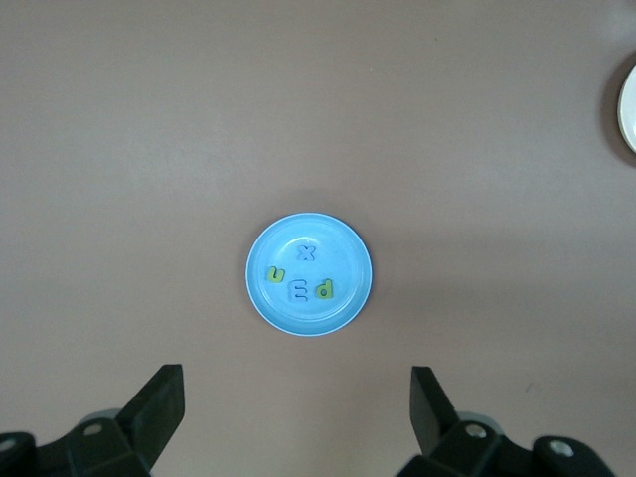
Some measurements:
what is distance of the surface at column 536, row 225 to the camera
Use a full sentence. The distance between the lens and the surface at column 536, row 225 is 25.0 inches.
I need to know: is the surface at column 166, row 33 over 50 inches from the camera? Reply YES or NO. NO
Please tell me the depth of the surface at column 451, row 320 as seen from the camera. Use a full sentence. Along the camera's viewing axis, the surface at column 451, row 320 is 25.6 inches out.
distance camera the surface at column 304, row 323
Use a full sentence. From the look of it, the surface at column 304, row 323 is 25.0 inches from the camera.
Any idea how far the surface at column 451, row 320 is from the surface at column 536, row 225? Use a full sentence. The estimated distance from the surface at column 536, row 225 to the surface at column 451, row 320 is 8.3 inches.
How far away does the surface at column 42, row 218 sit from the point where this was shot? Use a full sentence. From the look of it, the surface at column 42, row 218 is 24.2 inches from the camera.
I want to know how far the surface at column 190, row 312 is from the camera. Use a full sentence. The surface at column 190, row 312 has a depth from the camera of 25.1 inches.
Can you tell how far the surface at column 312, row 446 is from the camera? Use a full sentence. The camera sees the surface at column 312, row 446 at a depth of 26.4 inches.
